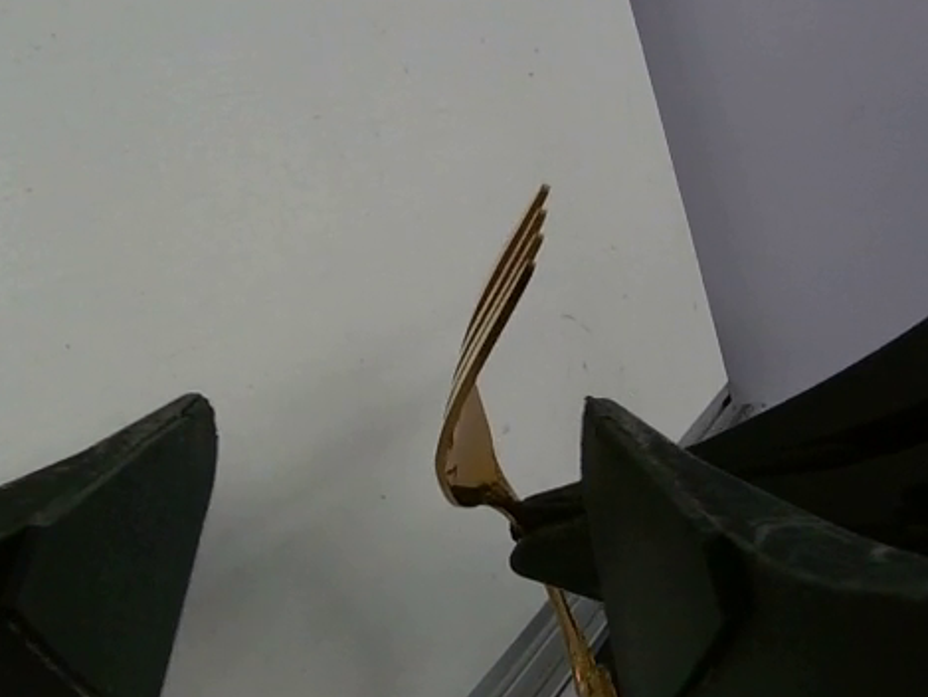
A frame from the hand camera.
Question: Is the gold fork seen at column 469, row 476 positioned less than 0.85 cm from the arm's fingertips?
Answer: no

